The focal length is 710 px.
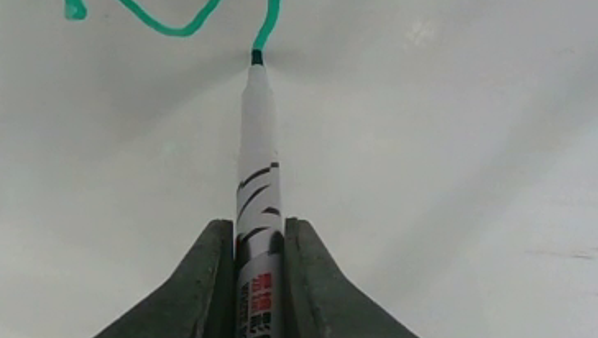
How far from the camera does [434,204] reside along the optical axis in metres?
0.217

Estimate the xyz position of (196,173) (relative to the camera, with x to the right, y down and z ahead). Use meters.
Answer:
(-0.031, 0.001, 0.215)

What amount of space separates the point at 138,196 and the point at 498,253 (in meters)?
0.116

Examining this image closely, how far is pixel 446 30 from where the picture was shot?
0.172m

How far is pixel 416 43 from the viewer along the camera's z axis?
0.176m

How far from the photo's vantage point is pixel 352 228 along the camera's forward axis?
0.227 meters

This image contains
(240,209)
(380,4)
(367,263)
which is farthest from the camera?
(367,263)

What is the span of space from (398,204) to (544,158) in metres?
0.044

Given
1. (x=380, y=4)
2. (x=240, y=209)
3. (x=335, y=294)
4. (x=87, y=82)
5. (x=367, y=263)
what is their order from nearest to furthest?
1. (x=335, y=294)
2. (x=240, y=209)
3. (x=380, y=4)
4. (x=87, y=82)
5. (x=367, y=263)

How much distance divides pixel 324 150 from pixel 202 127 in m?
0.035

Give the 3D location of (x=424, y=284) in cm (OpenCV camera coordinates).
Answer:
(4.2, 3.9, 24.6)

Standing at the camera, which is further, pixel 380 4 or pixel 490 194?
pixel 490 194

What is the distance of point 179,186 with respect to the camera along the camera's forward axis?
0.220m

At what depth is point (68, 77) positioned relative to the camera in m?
0.192

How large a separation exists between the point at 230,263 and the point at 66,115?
10.5 cm

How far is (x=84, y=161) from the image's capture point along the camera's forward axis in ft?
0.707

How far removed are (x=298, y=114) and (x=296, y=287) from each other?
9.5 centimetres

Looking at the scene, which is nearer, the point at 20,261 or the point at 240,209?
the point at 240,209

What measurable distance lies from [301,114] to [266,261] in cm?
7.8

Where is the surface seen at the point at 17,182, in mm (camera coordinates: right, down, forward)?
(-91, 4, 225)

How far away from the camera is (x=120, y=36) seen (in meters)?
0.181

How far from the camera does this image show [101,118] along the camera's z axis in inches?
7.95

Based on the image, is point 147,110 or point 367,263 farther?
point 367,263
